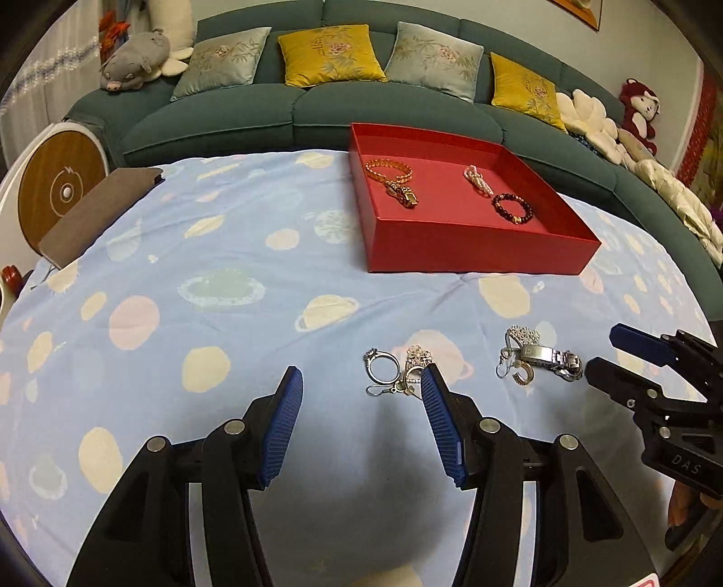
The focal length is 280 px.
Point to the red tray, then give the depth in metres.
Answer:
(475, 246), 0.198 metres

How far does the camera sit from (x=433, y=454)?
0.134 meters

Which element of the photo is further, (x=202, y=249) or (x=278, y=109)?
(x=278, y=109)

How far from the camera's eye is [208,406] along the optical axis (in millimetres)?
136

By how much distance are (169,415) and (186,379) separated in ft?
0.086

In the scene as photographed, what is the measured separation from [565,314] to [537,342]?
57 mm

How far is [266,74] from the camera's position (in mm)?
884

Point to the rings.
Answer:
(393, 373)

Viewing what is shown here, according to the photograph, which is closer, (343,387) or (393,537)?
(393,537)

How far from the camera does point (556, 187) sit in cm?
86.4

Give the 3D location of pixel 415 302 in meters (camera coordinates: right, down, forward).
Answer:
(0.038, -0.001, 0.200)

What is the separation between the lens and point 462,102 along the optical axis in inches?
32.38

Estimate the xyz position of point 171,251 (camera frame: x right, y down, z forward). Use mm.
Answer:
(-176, -48, 211)

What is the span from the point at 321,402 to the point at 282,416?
0.203ft

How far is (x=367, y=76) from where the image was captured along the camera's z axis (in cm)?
87.0

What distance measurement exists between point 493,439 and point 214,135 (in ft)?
3.282

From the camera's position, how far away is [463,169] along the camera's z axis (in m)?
0.365

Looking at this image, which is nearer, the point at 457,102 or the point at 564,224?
the point at 564,224

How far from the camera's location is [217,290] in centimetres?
19.0
